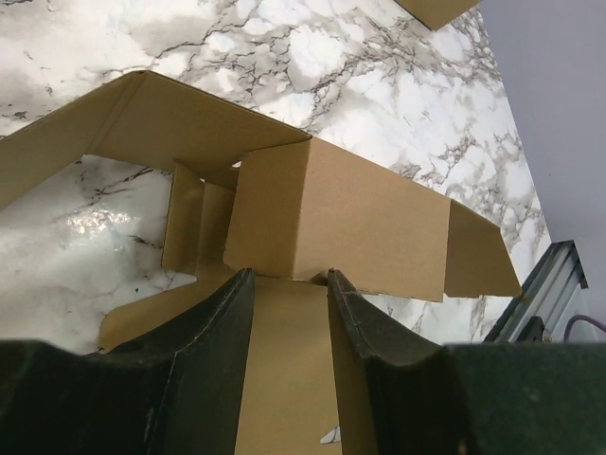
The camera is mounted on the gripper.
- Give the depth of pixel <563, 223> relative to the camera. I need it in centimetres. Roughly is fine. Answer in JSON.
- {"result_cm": 62}
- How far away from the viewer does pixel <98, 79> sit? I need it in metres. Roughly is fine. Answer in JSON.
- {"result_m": 0.20}
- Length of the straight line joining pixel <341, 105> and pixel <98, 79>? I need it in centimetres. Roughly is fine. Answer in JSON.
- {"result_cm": 19}
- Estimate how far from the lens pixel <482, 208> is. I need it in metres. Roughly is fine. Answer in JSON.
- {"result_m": 0.46}
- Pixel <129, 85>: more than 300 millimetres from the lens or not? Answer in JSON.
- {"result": false}
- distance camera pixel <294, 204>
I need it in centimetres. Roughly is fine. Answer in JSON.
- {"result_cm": 15}
